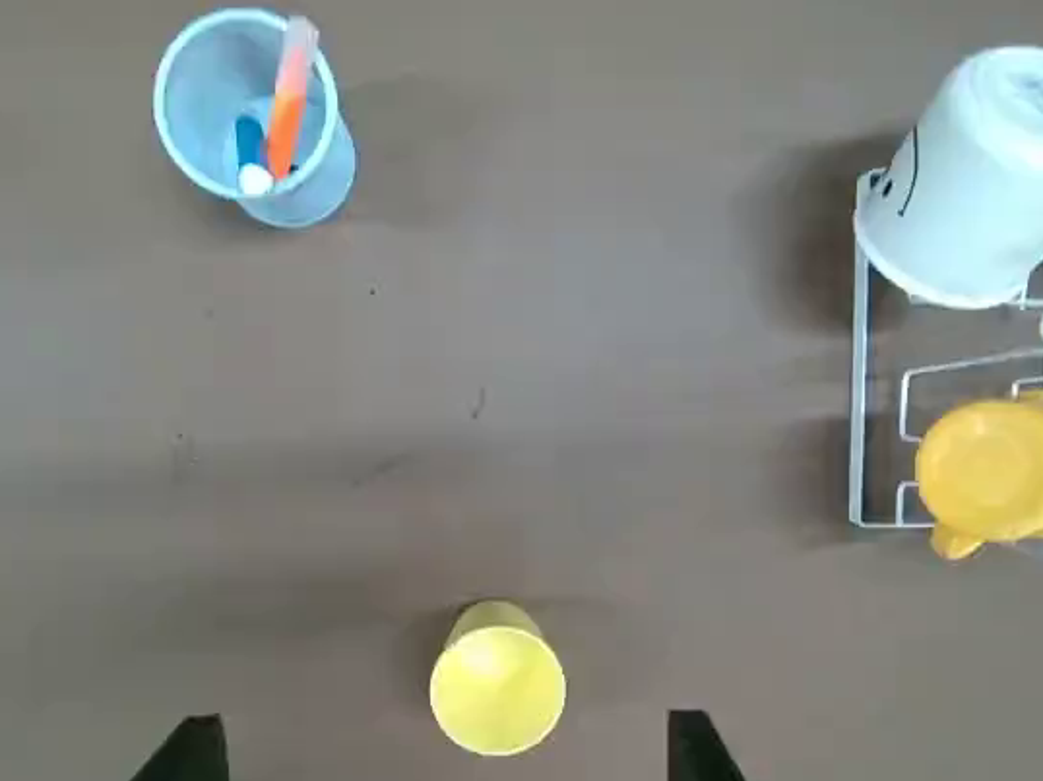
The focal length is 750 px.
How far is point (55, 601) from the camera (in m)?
0.492
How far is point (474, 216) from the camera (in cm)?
46.6
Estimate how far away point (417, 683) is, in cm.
50.3
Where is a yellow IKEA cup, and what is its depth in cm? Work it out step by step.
Position in the image: (497, 690)
Edges: (441, 652), (560, 712)
Apparent size = √((560 - 441)² + (712 - 652)²) = 133 px
Physical size ≈ 7.7 cm
Distance from the camera = focal length × physical size / apparent size = 750 × 7.7 / 133 = 43.4 cm
